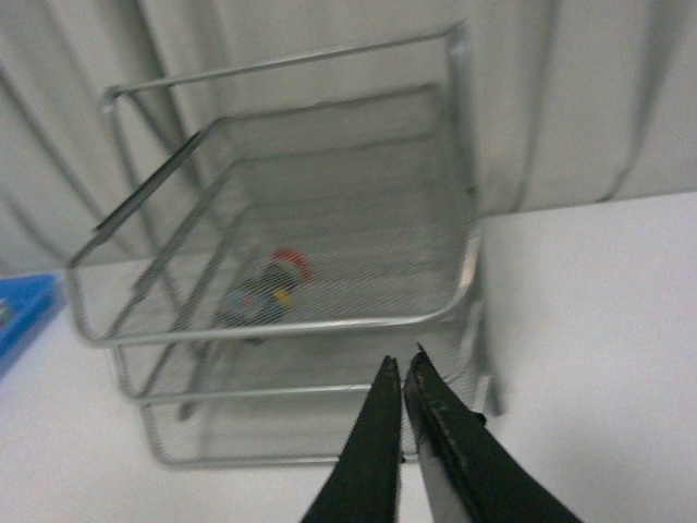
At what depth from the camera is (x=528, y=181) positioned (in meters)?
0.519

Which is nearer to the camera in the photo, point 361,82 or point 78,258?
point 78,258

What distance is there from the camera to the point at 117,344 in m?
0.256

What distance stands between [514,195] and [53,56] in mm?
527

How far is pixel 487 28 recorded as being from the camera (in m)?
0.414

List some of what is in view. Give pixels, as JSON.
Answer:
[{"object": "button", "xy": [267, 288]}]

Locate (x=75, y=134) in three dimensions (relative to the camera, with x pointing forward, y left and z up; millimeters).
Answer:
(493, 313, 152)

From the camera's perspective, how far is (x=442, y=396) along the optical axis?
0.081 metres

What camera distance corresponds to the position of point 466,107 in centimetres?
30.4

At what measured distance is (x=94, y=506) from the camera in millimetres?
337

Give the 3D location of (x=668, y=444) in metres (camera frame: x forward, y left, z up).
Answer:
(0.309, -0.229, -0.127)

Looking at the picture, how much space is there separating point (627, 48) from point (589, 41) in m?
0.039

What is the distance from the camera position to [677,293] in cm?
42.0

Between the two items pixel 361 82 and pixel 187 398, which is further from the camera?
pixel 361 82

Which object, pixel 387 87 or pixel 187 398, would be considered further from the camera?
pixel 387 87

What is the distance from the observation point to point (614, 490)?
0.289 m

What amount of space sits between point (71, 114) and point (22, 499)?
382 mm

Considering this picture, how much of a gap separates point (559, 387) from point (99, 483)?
1.265 ft
